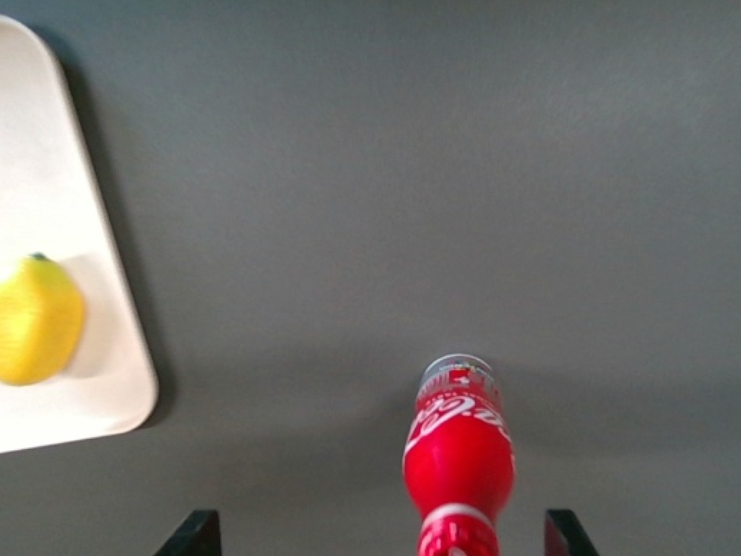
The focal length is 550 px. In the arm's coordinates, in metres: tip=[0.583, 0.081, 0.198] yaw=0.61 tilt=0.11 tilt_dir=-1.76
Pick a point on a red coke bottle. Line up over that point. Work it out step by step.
Red coke bottle: at (457, 465)
Spot straight below the gripper: (422, 350)
Error right in the picture: about 0.022 m
Error up in the picture: about -0.008 m
Picture right, in the arm's axes = (cos(yaw), sin(yaw)) = (cos(0.61), sin(0.61)) = (0.820, 0.573)
Picture up, in the arm's axes = (-sin(yaw), cos(yaw)) = (-0.573, 0.820)
Move = error right * picture right + error up * picture up = 0.022 * (0.820, 0.573) + (-0.008) * (-0.573, 0.820) = (0.023, 0.006) m
Target = tip + move = (0.583, 0.081) + (0.023, 0.006) = (0.606, 0.087) m
Length of the move = sqrt(0.023^2 + 0.006^2) = 0.024 m
Lined up before moving (within 0.02 m)? 0.024 >= 0.02, so no
